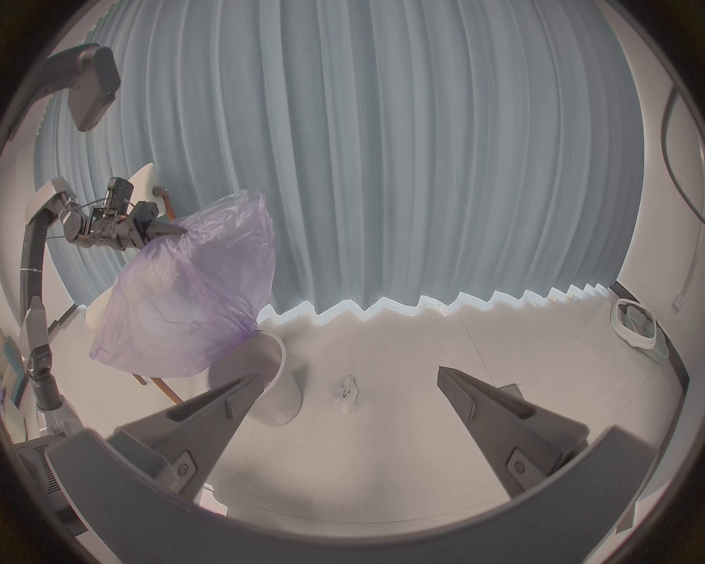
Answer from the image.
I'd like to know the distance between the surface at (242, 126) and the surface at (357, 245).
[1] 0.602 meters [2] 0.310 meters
1

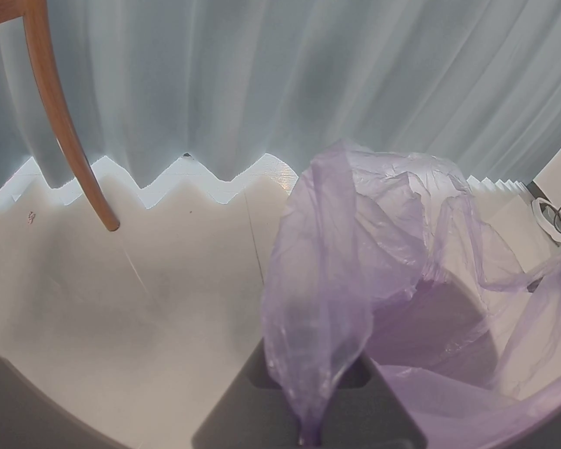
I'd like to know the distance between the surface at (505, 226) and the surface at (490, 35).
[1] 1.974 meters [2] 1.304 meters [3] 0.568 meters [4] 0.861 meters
4

